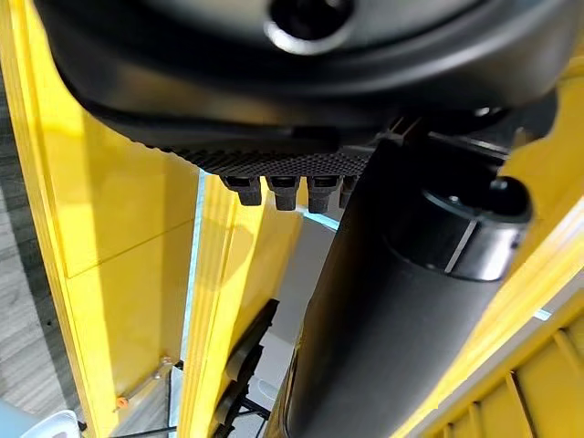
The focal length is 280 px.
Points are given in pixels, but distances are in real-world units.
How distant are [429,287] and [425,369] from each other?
0.022 metres

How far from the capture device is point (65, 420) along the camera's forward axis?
428mm

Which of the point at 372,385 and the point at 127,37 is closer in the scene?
the point at 127,37

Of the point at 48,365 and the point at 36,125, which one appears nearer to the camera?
the point at 36,125

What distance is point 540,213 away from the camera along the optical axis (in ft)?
0.985

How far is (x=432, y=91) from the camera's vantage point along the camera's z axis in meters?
0.047

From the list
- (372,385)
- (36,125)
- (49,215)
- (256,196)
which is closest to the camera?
(372,385)

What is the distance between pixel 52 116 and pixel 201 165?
1.950 ft

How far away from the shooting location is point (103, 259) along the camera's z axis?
2.380 ft

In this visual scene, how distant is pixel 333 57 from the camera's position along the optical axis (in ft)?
0.147

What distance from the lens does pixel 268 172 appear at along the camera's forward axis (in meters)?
0.099

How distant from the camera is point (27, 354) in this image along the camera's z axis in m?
0.855

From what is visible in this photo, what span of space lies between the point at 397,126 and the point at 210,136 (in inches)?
1.59

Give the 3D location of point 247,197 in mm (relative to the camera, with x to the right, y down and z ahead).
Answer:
(-32, -18, 154)

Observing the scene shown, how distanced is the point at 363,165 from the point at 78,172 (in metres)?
0.692

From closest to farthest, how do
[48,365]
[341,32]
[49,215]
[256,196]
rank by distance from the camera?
[341,32] → [256,196] → [49,215] → [48,365]

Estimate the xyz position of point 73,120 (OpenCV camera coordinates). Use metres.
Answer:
(-0.439, -0.208, 0.519)

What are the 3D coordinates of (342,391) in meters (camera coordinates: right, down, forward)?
(0.009, 0.040, 0.068)

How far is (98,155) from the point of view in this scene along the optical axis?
592 mm

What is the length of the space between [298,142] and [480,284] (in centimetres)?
4.7

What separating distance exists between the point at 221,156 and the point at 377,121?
0.160ft

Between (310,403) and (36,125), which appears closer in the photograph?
(310,403)

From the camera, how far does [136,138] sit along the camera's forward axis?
0.067 meters
